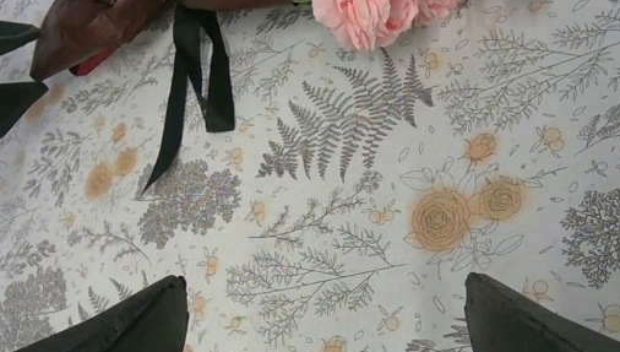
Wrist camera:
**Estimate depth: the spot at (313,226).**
In camera coordinates, the spot at (313,226) has a depth of 0.406 m.

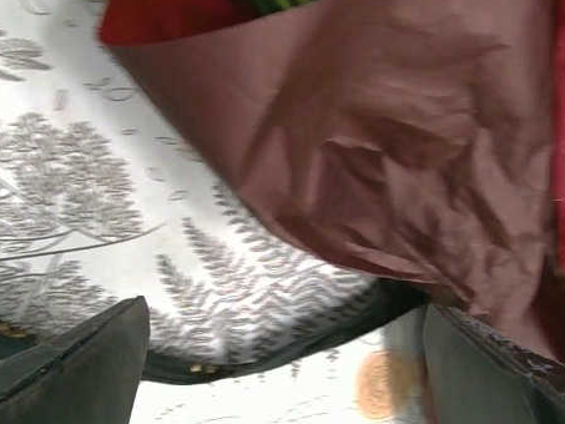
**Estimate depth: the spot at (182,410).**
In camera coordinates, the spot at (182,410) has a depth of 0.220 m.

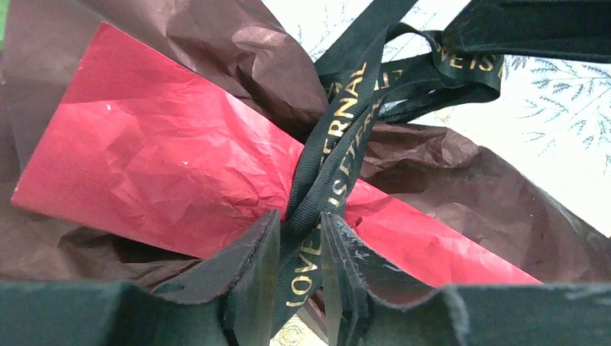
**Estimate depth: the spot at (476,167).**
In camera coordinates, the spot at (476,167) has a depth of 0.219 m.

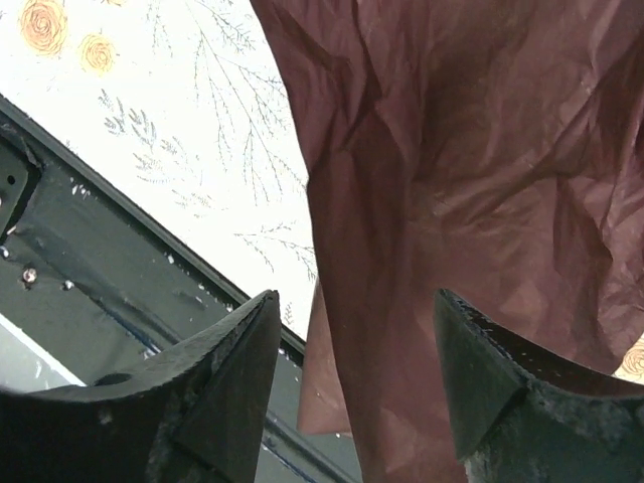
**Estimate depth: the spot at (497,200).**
In camera coordinates, the spot at (497,200) has a depth of 0.179 m.

